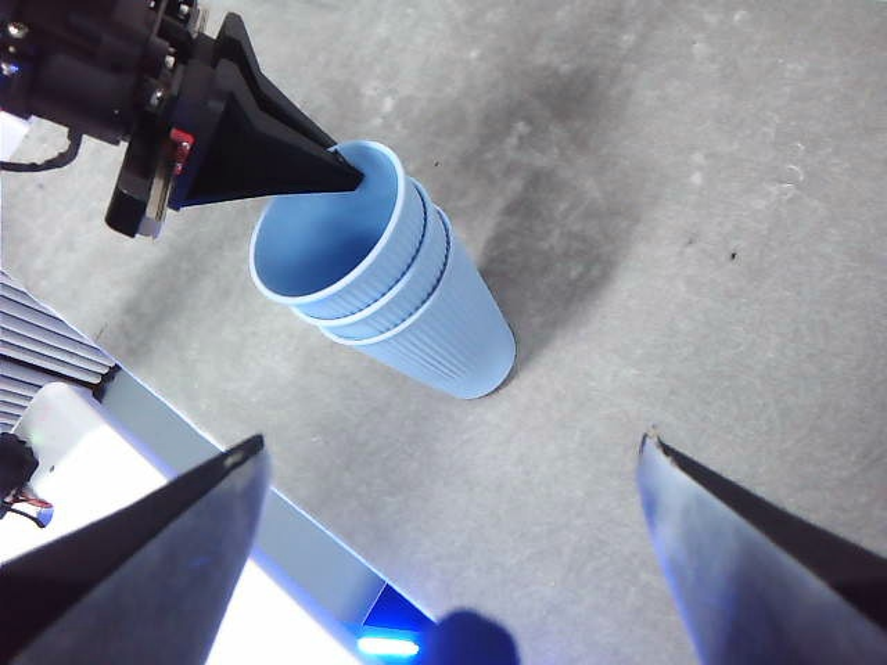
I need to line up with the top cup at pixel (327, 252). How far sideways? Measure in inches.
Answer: Left by 2.3 inches
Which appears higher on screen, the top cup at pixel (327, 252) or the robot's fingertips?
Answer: The top cup at pixel (327, 252)
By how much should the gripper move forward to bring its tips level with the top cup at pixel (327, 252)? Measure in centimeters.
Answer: Around 17.4 centimeters
